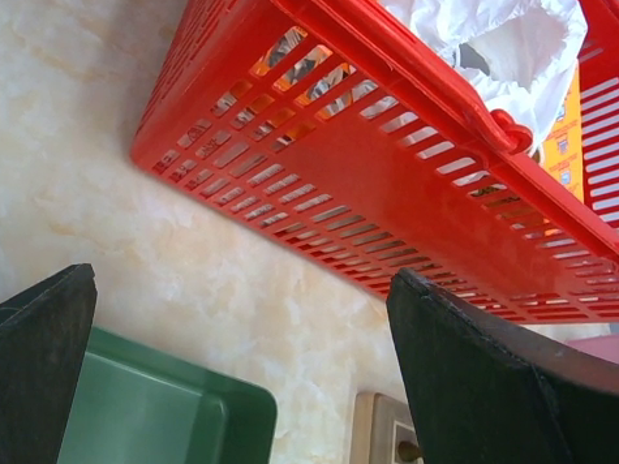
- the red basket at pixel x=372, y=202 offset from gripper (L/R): right by 0.092 metres
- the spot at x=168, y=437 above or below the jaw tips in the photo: below
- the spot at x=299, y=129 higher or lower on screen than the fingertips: higher
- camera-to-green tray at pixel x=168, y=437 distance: 0.348 metres
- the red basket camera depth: 0.350 metres
